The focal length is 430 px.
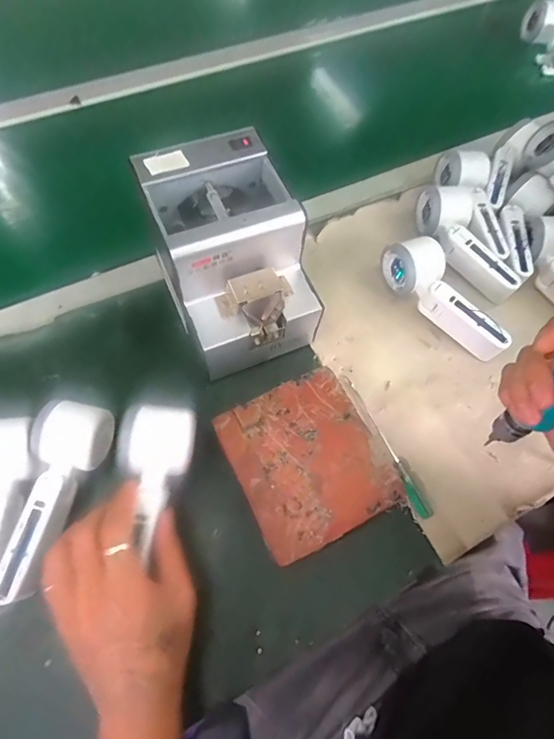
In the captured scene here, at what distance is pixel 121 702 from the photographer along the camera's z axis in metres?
0.29

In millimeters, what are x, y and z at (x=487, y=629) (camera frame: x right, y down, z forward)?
(214, 265, 438)

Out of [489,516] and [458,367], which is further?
[458,367]

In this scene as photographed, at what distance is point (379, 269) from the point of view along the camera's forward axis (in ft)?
1.71

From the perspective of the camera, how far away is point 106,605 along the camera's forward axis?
0.28m

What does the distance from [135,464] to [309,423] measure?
0.512 feet

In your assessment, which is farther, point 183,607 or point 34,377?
point 34,377

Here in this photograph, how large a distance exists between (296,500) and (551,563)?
0.75 m

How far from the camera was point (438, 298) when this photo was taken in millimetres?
464

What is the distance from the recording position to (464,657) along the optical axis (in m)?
0.43

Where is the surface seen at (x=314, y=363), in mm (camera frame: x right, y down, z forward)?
(41, -7, 465)

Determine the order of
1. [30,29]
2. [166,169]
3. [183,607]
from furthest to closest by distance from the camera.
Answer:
[30,29], [166,169], [183,607]

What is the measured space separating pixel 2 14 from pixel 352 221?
1120mm

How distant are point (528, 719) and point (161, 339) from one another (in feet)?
1.64

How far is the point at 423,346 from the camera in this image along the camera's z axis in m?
0.48

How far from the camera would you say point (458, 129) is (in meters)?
1.04

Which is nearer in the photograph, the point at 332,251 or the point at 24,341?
the point at 24,341

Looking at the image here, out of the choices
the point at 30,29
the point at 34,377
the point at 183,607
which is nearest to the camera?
the point at 183,607

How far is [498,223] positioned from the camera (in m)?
0.51

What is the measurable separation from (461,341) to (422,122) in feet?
2.85

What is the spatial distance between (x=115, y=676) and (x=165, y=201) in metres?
0.38

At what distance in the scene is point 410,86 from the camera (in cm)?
100.5

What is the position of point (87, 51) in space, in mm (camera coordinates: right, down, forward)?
(-479, -801, 1084)
